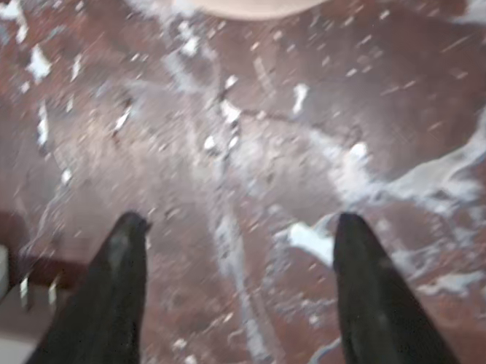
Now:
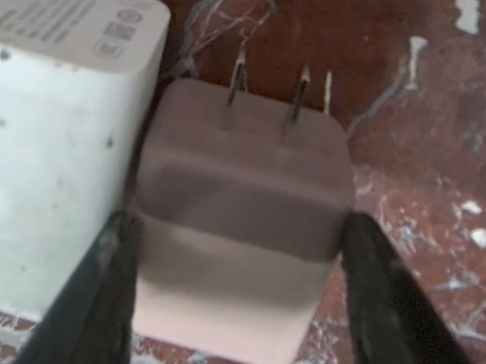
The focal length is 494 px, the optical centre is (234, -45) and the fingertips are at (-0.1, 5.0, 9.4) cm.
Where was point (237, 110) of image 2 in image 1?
[35, 305]
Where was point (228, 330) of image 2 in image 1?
out of view
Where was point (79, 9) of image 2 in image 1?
out of view
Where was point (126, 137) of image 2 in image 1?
out of view
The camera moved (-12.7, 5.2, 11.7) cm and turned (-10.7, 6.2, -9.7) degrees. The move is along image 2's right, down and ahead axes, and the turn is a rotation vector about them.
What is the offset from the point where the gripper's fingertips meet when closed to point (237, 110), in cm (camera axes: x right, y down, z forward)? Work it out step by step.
Match in image 1: (35, 305)
Lens distortion: small
Corrected for the turn = (35, 305) rotated by (10.7, -6.2, 9.7) degrees = (-53, 157)
Shift in x = -53 - 237 = -290 px
Pixels from centre = -53 - 234 = -287 px
Depth = (focal length * move right - pixels from centre * move ahead) / shift = (494 * (-12.7) - (-287) * 11.7) / (-290) = (-6273.8 - (-3357.9)) / (-290) = -2915.9 / (-290) = 10.1 cm
Right of the camera ≈ 0.1 cm
Down from the camera ≈ 2.9 cm
From the fingertips = (right, down, depth) - fingertips = (0.1, 2.9, 10.1) - (-0.1, 5.0, 9.4) = (0.2, -2.1, 0.7) cm
Between the fingers? maybe
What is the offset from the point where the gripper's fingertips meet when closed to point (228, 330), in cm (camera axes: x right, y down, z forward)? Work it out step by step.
Match in image 1: out of view, so can't triangulate
Depth by eye ≈ 9.7 cm
Right of the camera ≈ -0.1 cm
Down from the camera ≈ 6.9 cm
From the fingertips = (right, down, depth) - fingertips = (-0.1, 6.9, 9.7) - (-0.1, 5.0, 9.4) = (0.0, 1.9, 0.3) cm
Between the fingers? no
